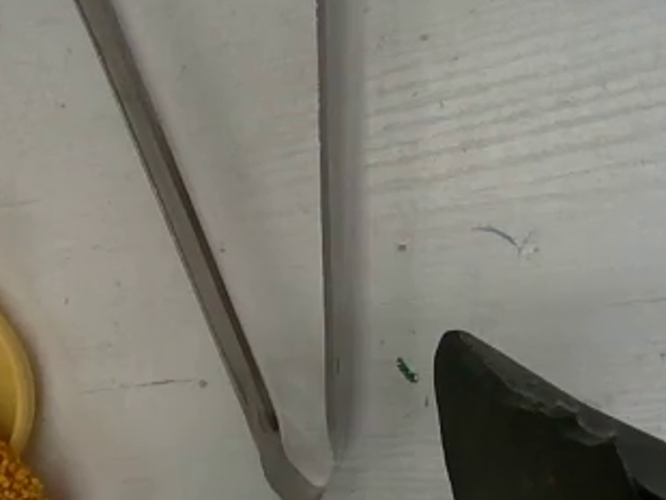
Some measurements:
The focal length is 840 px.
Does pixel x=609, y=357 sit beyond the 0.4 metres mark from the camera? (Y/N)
N.
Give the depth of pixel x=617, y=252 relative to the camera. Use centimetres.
22.8
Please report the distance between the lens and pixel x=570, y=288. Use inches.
9.1
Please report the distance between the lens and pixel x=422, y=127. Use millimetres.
238
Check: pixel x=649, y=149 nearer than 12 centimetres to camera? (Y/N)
N.
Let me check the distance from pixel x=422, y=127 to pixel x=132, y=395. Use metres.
0.120
